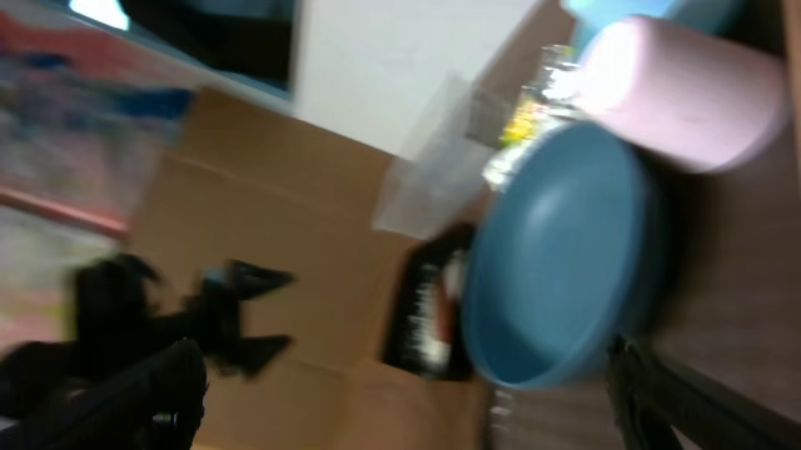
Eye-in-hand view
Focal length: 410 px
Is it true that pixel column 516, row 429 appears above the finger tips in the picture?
no

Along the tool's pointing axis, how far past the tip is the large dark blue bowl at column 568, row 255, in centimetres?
22.0 centimetres

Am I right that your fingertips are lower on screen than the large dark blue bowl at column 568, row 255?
yes

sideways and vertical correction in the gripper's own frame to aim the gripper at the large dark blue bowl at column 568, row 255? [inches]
right: 5.5 inches and down: 3.6 inches

